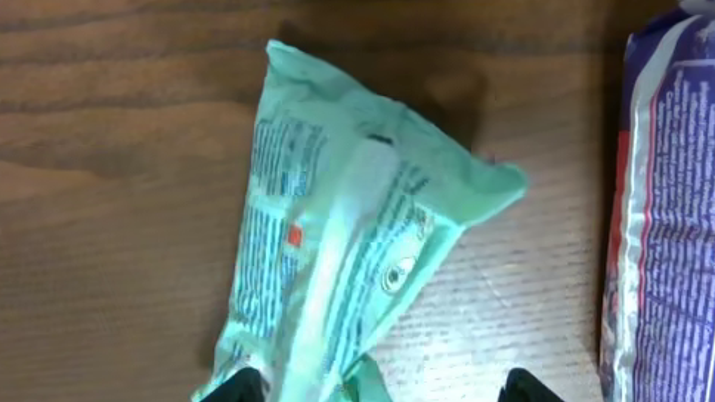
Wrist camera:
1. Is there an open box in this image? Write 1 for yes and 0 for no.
0
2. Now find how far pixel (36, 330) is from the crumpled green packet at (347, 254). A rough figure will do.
14 centimetres.
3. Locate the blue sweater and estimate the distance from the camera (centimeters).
No blue sweater in view.
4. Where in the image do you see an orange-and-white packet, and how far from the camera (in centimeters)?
Not found.
